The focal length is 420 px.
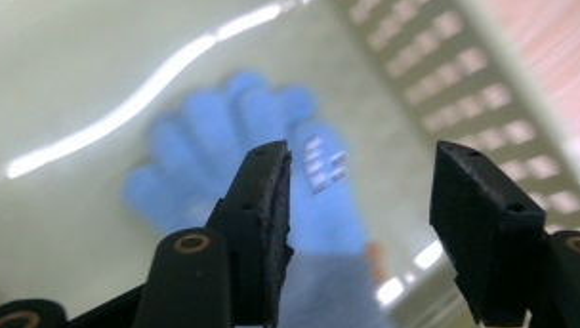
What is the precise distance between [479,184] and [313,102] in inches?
5.15

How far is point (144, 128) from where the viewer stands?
0.638 feet

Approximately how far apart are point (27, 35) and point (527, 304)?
0.704ft

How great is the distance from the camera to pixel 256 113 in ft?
0.65

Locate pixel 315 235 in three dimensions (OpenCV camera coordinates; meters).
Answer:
(0.013, 0.034, 0.197)

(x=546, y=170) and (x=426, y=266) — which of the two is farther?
(x=426, y=266)

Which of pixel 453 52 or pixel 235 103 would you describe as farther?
pixel 235 103

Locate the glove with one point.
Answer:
(247, 149)

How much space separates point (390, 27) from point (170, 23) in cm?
10.1

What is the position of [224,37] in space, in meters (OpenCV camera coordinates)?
(-0.031, -0.061, 0.198)

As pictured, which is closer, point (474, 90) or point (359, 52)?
point (474, 90)

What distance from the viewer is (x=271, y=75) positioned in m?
0.20

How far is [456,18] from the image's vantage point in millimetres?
136

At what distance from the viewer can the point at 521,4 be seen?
0.702 ft

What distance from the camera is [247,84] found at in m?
0.20

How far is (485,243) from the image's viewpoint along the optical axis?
0.241 ft

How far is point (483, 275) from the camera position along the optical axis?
0.243 feet

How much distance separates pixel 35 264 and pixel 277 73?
13.5 centimetres
